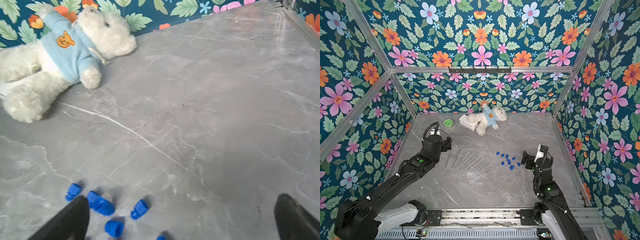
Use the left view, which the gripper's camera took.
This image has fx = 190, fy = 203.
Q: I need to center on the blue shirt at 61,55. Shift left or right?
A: left
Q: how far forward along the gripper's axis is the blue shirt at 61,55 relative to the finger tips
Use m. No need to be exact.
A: 0.33
